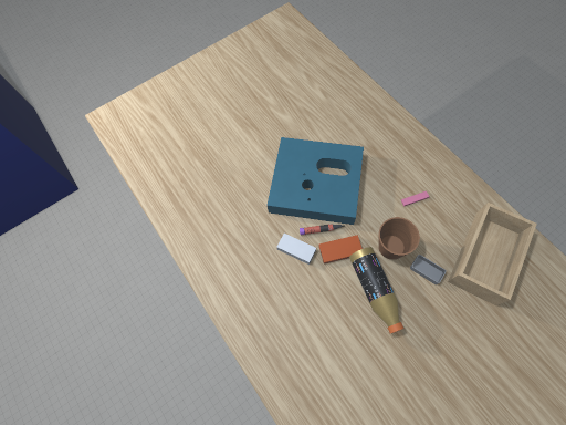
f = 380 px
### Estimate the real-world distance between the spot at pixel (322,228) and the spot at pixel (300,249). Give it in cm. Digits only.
7.2

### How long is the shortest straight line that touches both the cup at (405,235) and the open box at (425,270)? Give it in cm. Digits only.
2.3

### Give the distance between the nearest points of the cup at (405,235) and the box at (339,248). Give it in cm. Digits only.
3.5

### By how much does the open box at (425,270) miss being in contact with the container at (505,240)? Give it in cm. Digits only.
1.4

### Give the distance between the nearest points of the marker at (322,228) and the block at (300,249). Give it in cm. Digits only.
1.6

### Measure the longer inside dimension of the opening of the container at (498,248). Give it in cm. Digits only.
16.8

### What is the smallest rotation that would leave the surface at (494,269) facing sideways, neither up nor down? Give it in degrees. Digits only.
90

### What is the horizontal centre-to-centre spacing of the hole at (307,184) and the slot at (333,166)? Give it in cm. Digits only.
7.8

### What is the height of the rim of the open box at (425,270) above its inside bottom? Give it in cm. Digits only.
1.6

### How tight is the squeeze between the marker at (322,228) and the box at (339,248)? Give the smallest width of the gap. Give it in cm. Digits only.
2.6

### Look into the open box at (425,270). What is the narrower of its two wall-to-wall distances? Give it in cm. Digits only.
3.2

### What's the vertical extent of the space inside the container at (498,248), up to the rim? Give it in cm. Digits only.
5.6

